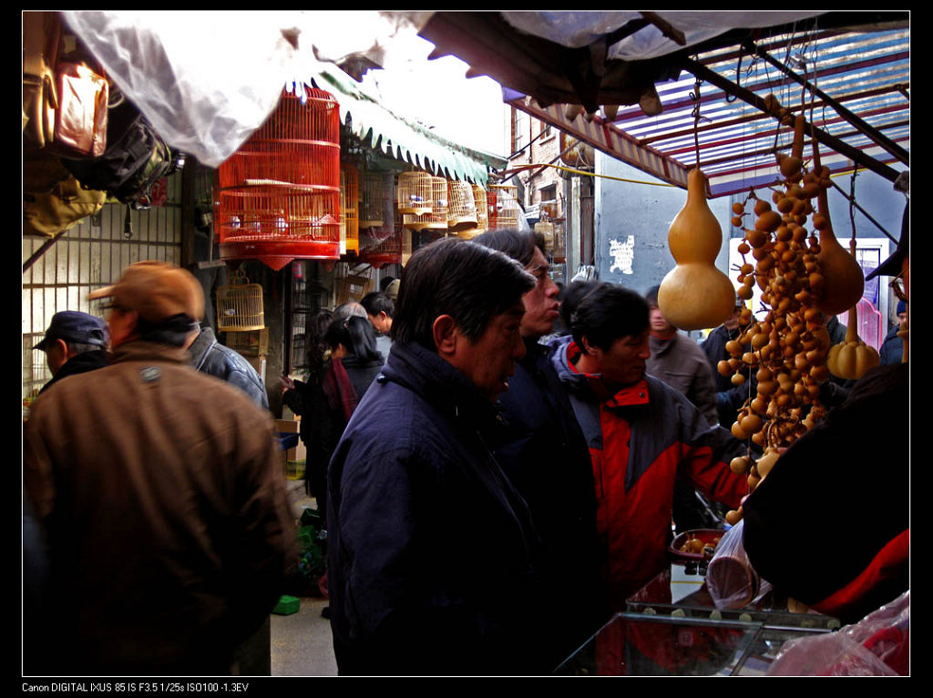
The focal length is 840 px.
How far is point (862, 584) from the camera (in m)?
1.540
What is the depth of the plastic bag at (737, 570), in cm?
228.3
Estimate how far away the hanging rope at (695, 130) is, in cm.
256.4
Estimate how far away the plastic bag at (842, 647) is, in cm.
166.4
